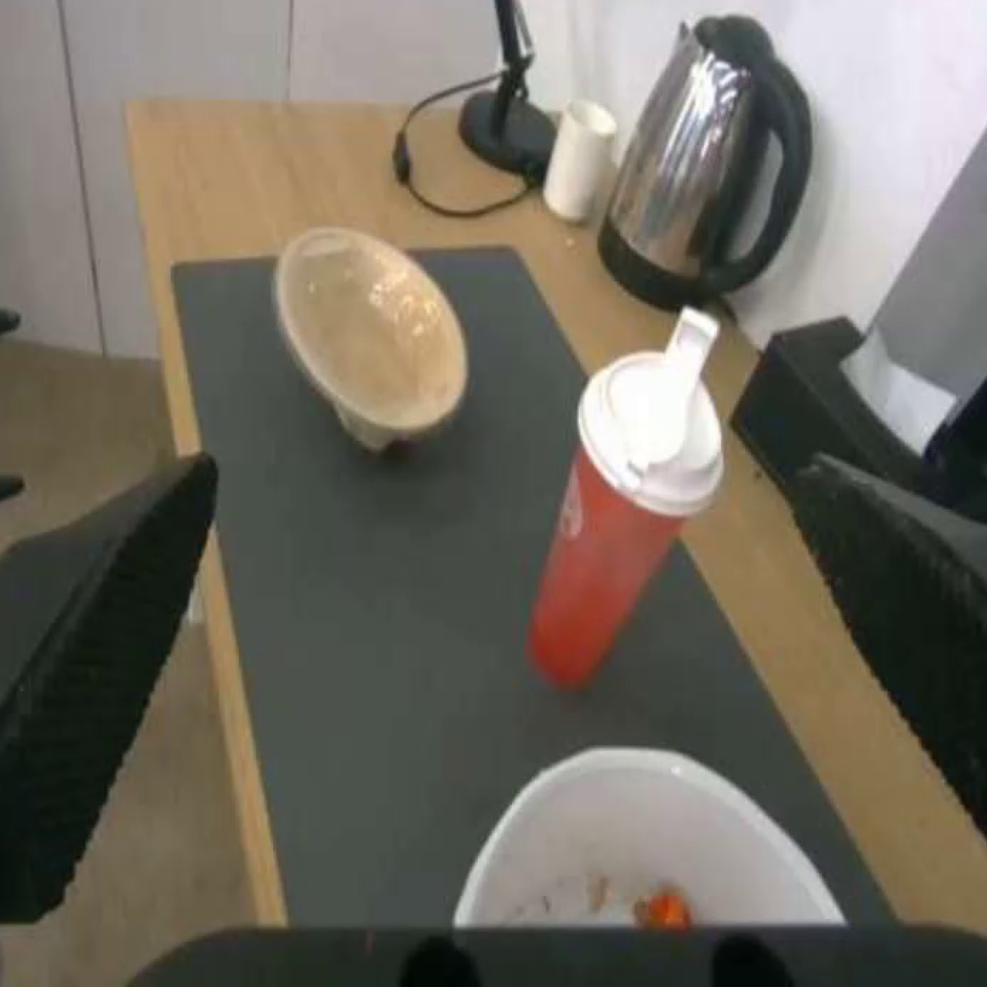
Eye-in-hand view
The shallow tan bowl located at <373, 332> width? 0.207 metres
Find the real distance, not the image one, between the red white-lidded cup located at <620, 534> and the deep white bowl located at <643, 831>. The distance is about 0.136 metres.
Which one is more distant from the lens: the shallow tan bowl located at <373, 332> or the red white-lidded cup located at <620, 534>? I think the shallow tan bowl.
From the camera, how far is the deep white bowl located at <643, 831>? Close to 0.415 metres.
